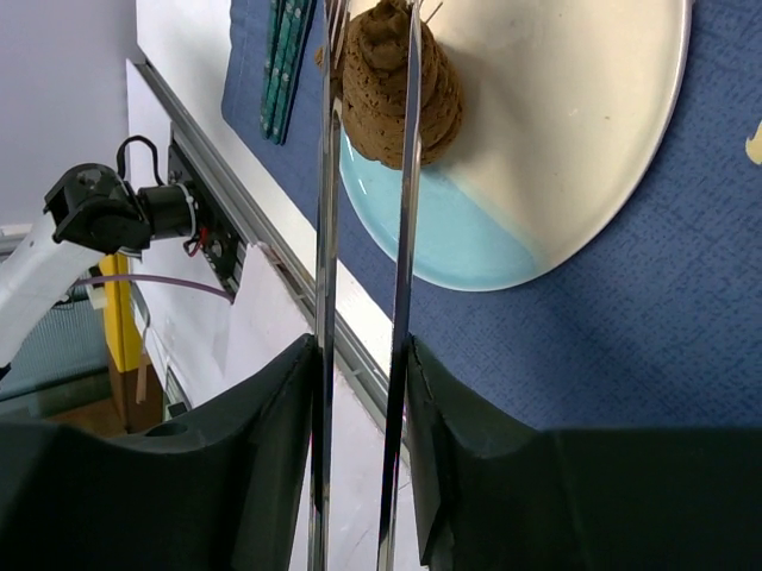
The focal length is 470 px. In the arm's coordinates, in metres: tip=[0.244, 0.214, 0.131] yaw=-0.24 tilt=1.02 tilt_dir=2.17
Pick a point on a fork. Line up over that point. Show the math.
Fork: at (322, 499)
Spot straight below the gripper: (552, 287)
Offset right in the picture: about 0.016 m, ignoring height (the point only appears left of the landing spot because of the viewpoint)
Offset up in the picture: about -0.035 m
Picture right, in the arm's axes = (cos(yaw), sin(yaw)) = (cos(-0.24), sin(-0.24)) = (0.971, -0.238)
Picture up, in the arm's axes = (-sin(yaw), cos(yaw)) = (0.238, 0.971)
Move = offset right * picture right + offset up * picture up = 0.016 * (0.971, -0.238) + (-0.035) * (0.238, 0.971) = (0.007, -0.038) m
Target = tip + move = (0.244, 0.214) + (0.007, -0.038) = (0.251, 0.176) m
Length of the move = sqrt(0.007^2 + (-0.038)^2) = 0.039 m
Lined up already (within 0.02 m)? 0.039 >= 0.02, so no
